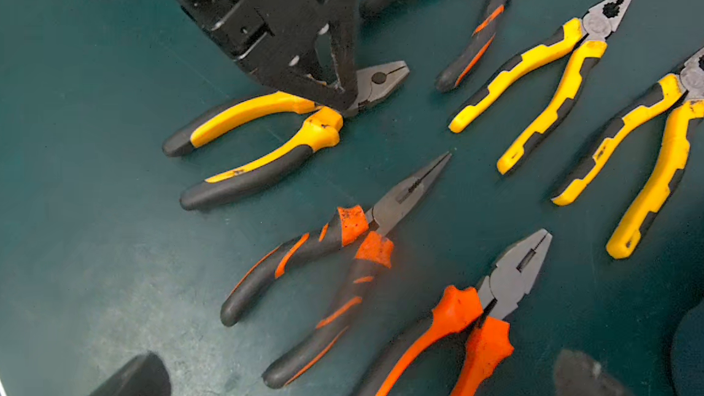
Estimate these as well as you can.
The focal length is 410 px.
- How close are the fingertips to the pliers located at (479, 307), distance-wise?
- approx 6 in
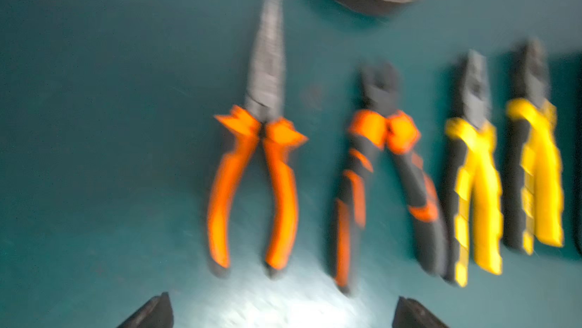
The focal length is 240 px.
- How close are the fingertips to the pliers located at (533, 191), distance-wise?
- approx 11 in
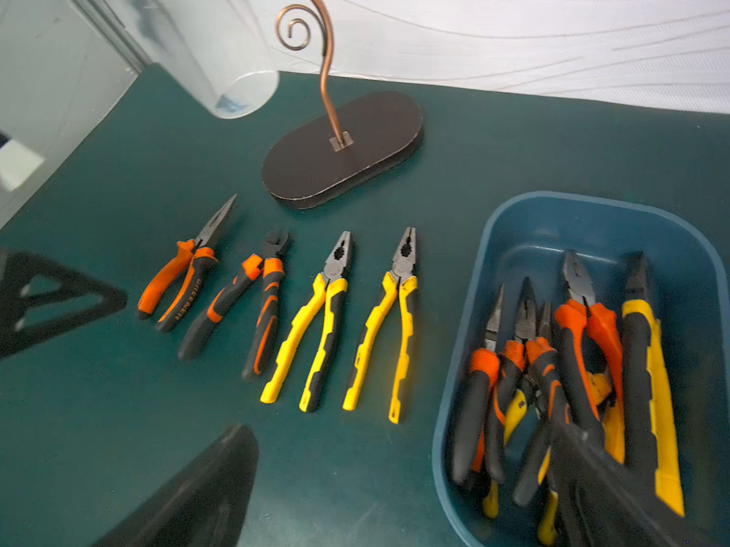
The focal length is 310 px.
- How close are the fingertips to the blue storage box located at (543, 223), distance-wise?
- approx 10 in
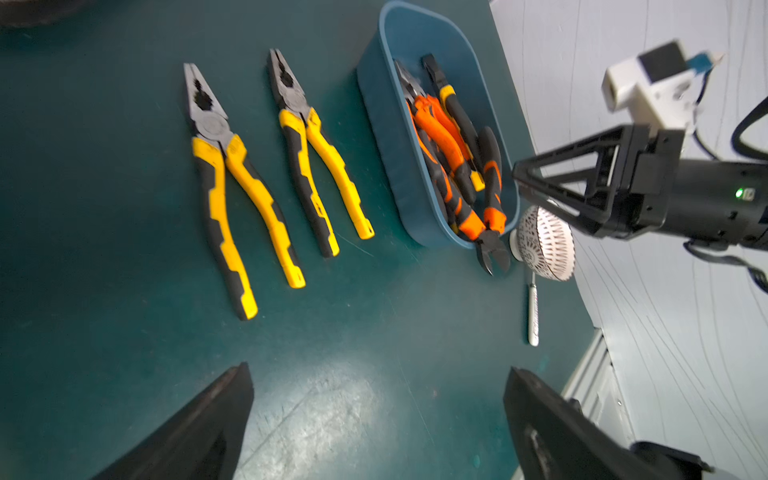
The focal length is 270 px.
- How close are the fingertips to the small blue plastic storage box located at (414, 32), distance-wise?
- approx 13 in
